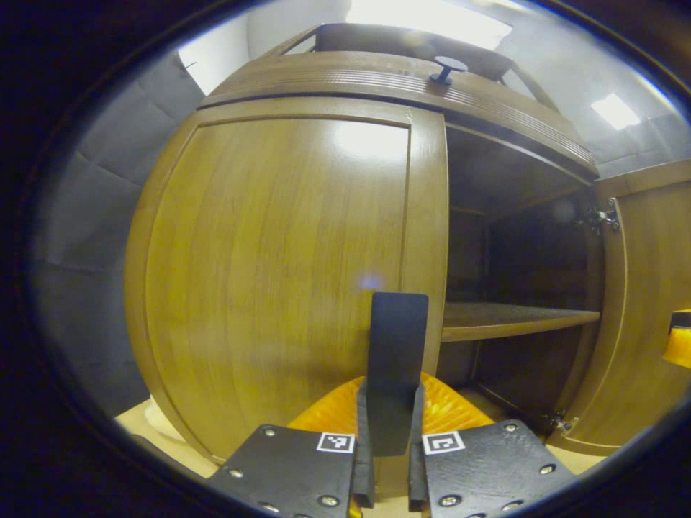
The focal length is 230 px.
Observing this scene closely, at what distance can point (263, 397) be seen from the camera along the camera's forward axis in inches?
1.69

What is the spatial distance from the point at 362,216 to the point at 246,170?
1.06 inches

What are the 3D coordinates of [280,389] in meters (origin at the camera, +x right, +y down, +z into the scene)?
(-0.016, 0.033, 0.043)

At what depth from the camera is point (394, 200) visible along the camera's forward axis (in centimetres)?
4.0

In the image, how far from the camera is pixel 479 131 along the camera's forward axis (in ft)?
0.165

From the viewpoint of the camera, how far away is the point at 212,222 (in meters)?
0.040

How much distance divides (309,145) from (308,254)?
25mm

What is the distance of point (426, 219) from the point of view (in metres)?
0.040

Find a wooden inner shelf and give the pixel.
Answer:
(519, 318)

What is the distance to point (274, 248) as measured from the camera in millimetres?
40

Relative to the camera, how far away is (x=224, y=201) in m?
0.041

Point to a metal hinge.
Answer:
(600, 217)

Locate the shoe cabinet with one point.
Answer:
(397,83)

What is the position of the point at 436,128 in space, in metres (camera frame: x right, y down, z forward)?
(0.020, -0.035, 0.042)

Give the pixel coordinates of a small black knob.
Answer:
(448,67)

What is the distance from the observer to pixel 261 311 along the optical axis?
39 millimetres
